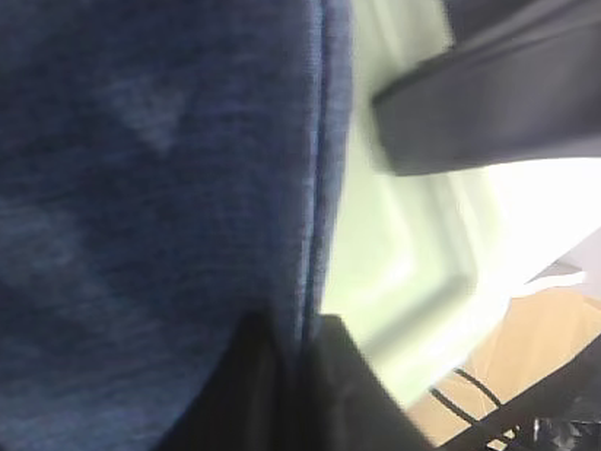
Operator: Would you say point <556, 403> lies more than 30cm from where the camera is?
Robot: Yes.
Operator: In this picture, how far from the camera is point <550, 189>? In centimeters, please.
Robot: 55.2
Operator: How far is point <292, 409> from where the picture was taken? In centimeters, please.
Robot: 10.0
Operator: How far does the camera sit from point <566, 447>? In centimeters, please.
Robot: 55.9
